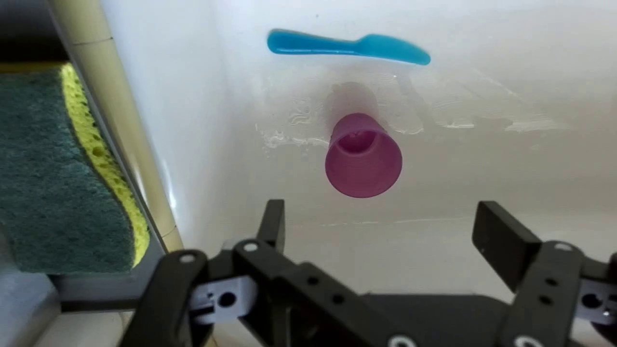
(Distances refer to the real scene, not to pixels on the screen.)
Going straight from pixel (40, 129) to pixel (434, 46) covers 13.7 inches.
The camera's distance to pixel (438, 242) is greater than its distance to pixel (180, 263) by 14.3 inches.
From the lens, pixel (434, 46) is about 14.6 inches away.
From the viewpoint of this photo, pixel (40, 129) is 6.4 inches away.
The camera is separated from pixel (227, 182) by 15.5 inches.
